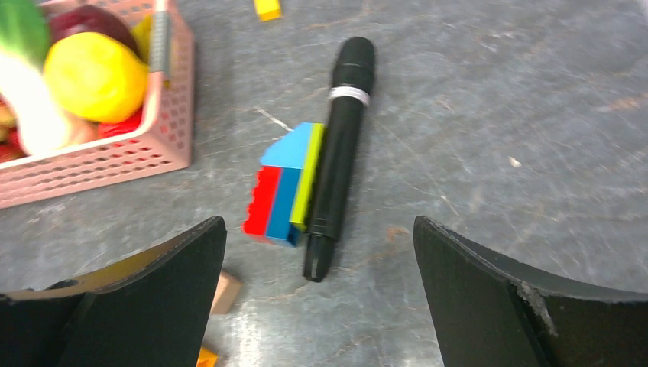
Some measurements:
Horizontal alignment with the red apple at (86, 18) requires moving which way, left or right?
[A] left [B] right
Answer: A
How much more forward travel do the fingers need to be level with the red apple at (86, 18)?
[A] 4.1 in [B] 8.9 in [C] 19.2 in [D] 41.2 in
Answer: B
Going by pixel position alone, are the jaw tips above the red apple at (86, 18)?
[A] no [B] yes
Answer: A
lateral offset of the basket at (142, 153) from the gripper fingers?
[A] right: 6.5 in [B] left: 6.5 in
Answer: B
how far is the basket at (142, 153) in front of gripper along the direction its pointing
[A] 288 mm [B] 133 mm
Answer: B
